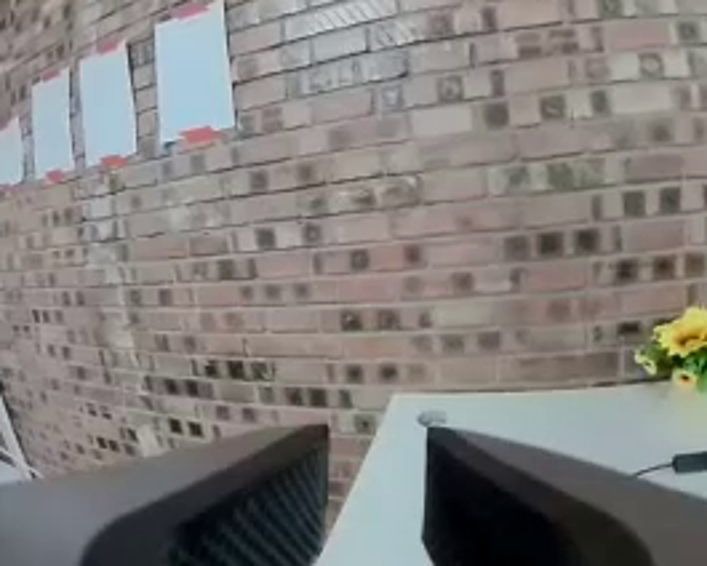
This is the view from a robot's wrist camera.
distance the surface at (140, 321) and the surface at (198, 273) About 26.0cm.
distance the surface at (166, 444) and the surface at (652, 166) About 136.1cm.
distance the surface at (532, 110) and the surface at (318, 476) About 71.0cm.
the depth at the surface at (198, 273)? About 91.9cm.
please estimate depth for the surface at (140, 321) About 101.8cm.
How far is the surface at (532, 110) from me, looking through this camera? About 62.9cm.
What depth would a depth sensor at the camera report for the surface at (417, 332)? About 79.2cm.
